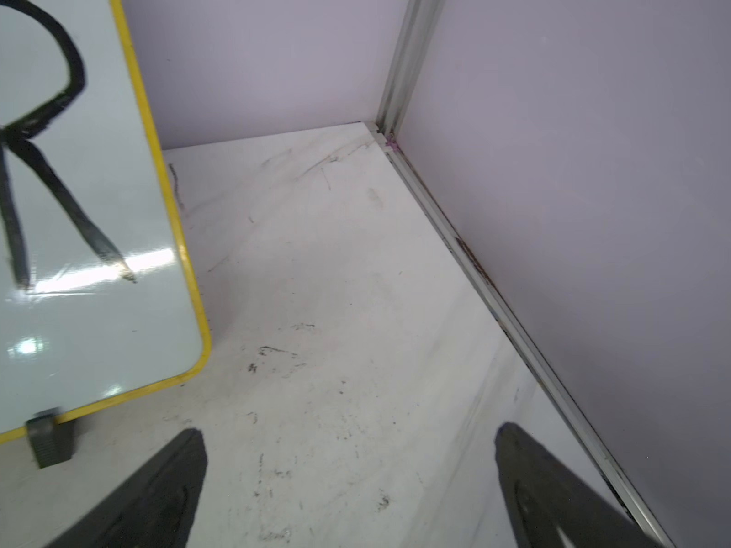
the yellow-rimmed whiteboard at column 88, row 335 separation from fingertips: 0.203 meters
